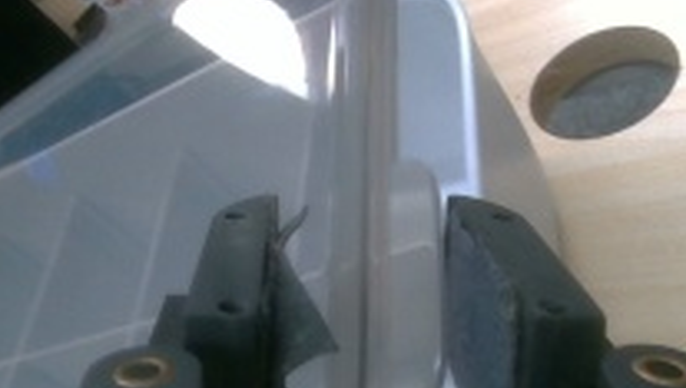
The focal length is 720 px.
Going straight from pixel 561,376 to the box wall at 472,107 covers 12 cm.
Comparing how far the box wall at 472,107 and pixel 227,270 are from the camera, the nearer is pixel 227,270.
The 3D distance between pixel 339,160 and pixel 160,167 comes to 13 cm.
Pixel 538,104 and pixel 227,270 sit about 21 cm from each other.
Of pixel 203,157 and pixel 561,376, nearest the camera position is pixel 561,376.
Measured from the camera, pixel 339,160 is 11 cm away.
Of pixel 538,104 and pixel 160,167, the one nearer the lens is pixel 160,167.
